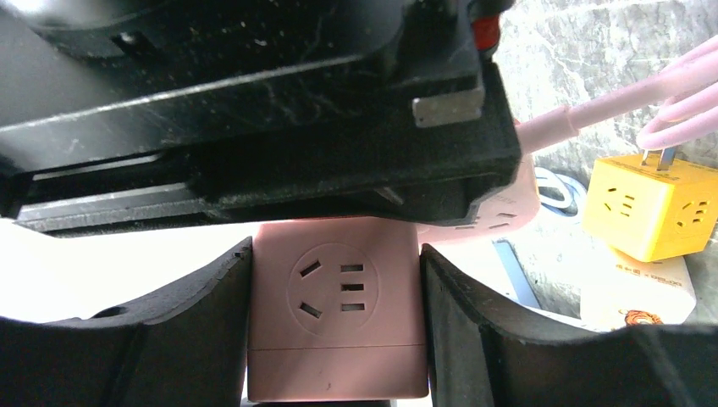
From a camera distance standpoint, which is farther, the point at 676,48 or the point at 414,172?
the point at 676,48

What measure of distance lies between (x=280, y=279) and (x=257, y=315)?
1.3cm

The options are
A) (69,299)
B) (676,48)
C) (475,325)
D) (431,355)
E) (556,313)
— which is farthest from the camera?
(69,299)

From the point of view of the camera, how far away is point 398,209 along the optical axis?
0.113m

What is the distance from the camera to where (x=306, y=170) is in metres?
0.062

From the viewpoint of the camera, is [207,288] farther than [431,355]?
No

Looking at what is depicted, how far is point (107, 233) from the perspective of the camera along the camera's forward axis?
0.083 meters

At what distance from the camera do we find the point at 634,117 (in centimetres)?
30.3

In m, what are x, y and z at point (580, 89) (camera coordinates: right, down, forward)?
(0.216, -0.113, 0.352)

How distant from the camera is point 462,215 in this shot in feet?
0.391

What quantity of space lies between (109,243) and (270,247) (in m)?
0.585

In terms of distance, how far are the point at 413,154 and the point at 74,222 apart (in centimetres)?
6.7

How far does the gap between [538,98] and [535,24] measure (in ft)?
0.261

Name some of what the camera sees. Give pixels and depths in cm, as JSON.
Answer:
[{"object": "pink cube socket", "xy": [337, 314], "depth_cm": 11.7}]

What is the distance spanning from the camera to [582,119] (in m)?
0.109

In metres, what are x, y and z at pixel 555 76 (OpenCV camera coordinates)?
(0.207, -0.135, 0.381)

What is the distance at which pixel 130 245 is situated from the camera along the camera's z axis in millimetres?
587

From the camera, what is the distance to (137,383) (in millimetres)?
61
